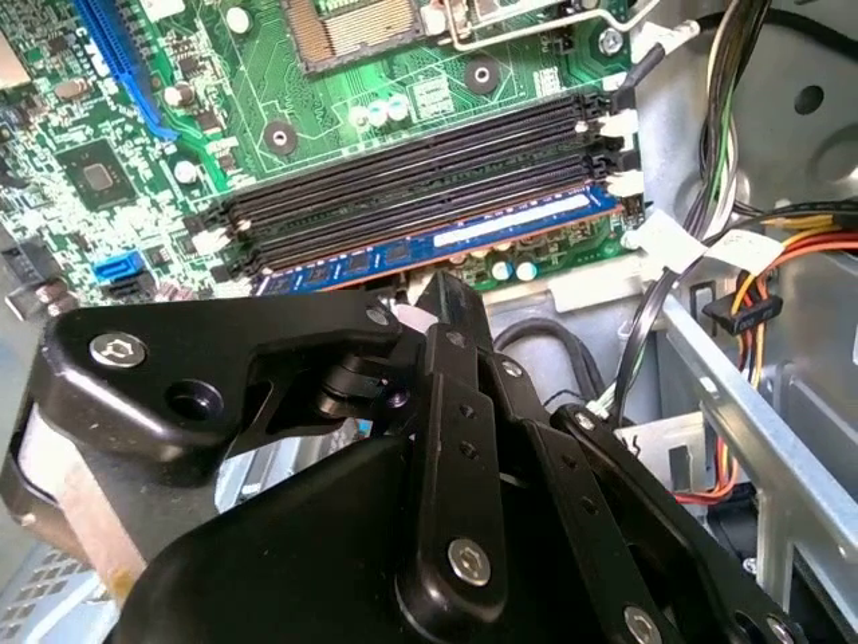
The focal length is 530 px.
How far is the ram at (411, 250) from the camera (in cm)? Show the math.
Actual size ≈ 12.9 cm
Edge pixels: (259, 293), (610, 196)
Apparent size = √((610 − 259)² + (293 − 196)²) = 364 px
Depth = focal length × actual size / apparent size = 530 × 12.9 / 364 = 18.8 cm
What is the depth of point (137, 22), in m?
0.17
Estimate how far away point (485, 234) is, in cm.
18.0
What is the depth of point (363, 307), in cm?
11.3
